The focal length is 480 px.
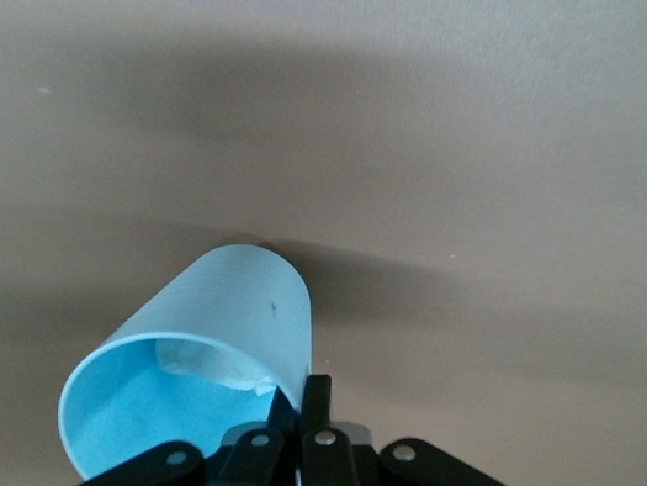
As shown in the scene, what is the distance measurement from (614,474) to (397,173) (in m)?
0.20

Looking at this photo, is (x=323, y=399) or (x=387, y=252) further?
(x=387, y=252)

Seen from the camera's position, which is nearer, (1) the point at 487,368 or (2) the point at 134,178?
(2) the point at 134,178

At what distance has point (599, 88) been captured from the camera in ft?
0.58

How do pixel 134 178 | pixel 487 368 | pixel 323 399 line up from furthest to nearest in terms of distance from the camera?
pixel 487 368, pixel 134 178, pixel 323 399

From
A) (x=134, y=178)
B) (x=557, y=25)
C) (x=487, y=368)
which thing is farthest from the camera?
(x=487, y=368)

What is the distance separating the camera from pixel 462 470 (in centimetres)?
10.3

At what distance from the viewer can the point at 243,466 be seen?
0.354 feet

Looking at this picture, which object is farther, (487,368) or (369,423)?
(369,423)

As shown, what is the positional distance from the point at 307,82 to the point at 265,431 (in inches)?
5.07

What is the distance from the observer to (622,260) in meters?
0.20

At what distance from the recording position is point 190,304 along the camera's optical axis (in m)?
0.15

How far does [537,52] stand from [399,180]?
2.80 inches

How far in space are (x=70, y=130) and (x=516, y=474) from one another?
279mm

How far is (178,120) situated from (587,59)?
0.534 ft

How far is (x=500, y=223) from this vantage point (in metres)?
0.20

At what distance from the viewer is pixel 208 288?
6.42 inches

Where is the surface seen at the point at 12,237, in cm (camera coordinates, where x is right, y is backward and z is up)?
(-14.8, -23.0, 0.3)

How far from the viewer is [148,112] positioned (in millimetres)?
199

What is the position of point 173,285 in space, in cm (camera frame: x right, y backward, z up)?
(-5.3, -17.1, -1.5)

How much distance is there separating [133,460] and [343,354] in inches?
5.36

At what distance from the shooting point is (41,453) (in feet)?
0.94

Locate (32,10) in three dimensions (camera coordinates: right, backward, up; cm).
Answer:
(-11.5, -18.7, 9.2)
